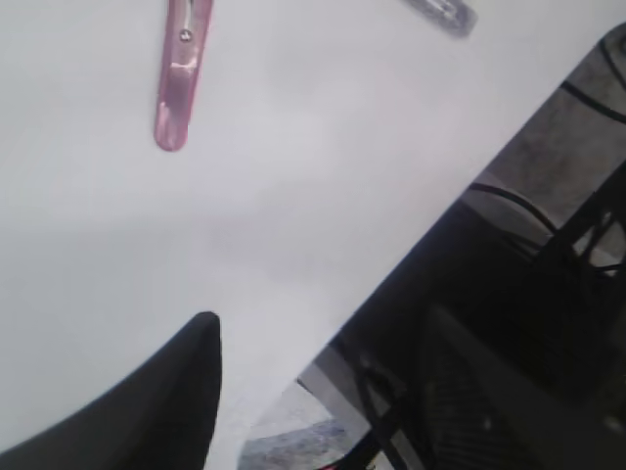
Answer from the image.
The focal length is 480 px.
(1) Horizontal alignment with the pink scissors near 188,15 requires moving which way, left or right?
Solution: Left
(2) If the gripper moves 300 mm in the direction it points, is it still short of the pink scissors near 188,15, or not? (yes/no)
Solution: No
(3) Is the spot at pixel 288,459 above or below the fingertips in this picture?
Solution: Below
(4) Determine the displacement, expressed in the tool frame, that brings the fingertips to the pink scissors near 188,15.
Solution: Left by 60 mm / up by 80 mm / forward by 137 mm
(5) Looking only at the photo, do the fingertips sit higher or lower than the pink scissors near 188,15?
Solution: Lower
